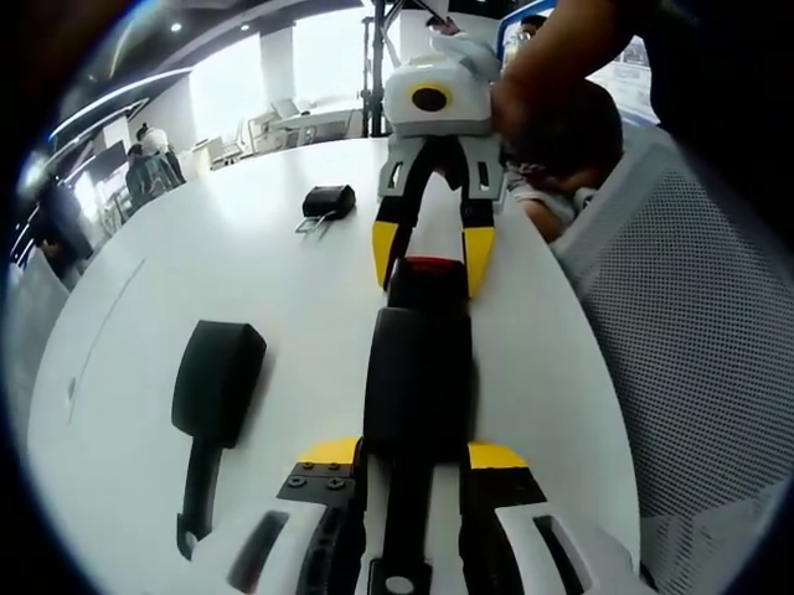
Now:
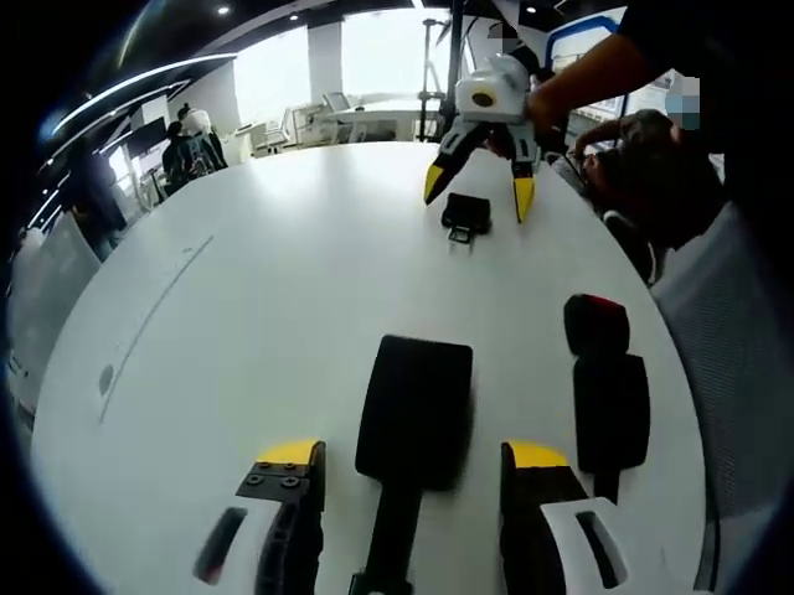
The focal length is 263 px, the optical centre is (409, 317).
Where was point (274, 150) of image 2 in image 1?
[231, 162]
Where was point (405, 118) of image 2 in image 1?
[348, 118]
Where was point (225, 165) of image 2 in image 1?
[183, 182]
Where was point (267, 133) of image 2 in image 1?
[223, 146]
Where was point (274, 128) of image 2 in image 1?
[230, 140]
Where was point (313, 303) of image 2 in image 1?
[189, 293]
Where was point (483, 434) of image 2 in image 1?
[268, 386]
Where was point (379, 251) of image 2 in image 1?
[244, 243]
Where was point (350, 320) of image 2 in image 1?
[206, 302]
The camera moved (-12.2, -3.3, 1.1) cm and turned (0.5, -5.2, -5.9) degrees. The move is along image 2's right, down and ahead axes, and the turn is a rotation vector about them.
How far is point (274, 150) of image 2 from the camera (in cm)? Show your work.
Same point in image 1: (231, 162)
Lens distortion: too large to triangulate
Estimated depth ≈ 294.4 cm
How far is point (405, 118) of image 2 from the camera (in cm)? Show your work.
Same point in image 1: (348, 118)
Lens distortion: too large to triangulate
Estimated depth ≈ 144.2 cm
